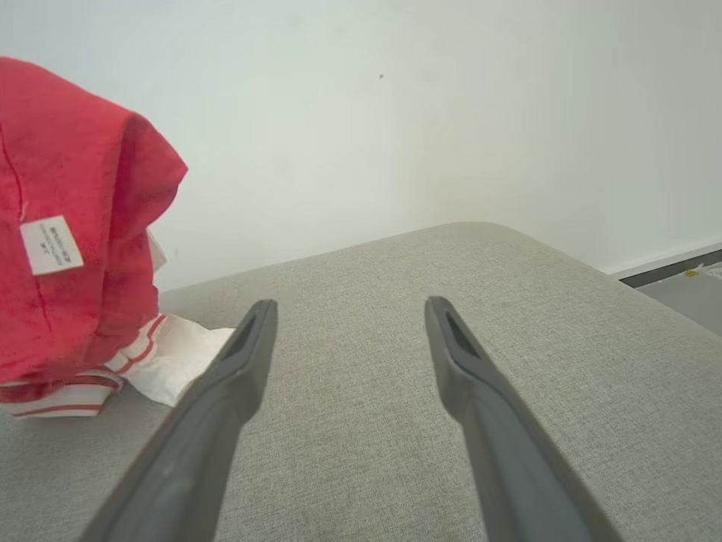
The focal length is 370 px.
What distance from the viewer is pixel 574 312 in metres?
0.305

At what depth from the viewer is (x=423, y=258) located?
0.431 m

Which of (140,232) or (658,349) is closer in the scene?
(140,232)

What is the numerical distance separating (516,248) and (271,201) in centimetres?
38.9

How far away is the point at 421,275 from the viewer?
39.0cm

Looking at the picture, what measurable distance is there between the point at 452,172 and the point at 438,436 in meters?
0.538

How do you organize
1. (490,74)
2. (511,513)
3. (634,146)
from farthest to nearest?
1. (634,146)
2. (490,74)
3. (511,513)

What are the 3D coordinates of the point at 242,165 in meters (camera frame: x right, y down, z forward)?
(-0.185, -0.164, 0.593)

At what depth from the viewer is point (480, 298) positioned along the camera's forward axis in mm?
338

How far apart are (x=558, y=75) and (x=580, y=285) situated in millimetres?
465

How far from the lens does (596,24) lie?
24.07 inches

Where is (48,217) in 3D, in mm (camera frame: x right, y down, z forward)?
(-165, -29, 194)

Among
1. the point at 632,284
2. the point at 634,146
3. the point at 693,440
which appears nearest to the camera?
the point at 693,440

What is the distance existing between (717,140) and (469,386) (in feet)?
3.344

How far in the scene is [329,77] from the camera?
22.55 inches

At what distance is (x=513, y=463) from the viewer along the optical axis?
62 millimetres

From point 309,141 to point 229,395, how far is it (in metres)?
0.574

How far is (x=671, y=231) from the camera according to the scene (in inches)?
31.48

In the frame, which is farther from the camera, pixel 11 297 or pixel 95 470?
pixel 95 470

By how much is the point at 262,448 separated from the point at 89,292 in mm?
135

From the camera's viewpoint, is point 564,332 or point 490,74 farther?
point 490,74

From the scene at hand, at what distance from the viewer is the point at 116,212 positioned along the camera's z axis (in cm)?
21.5

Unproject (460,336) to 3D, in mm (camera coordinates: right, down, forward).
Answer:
(26, 17, 94)
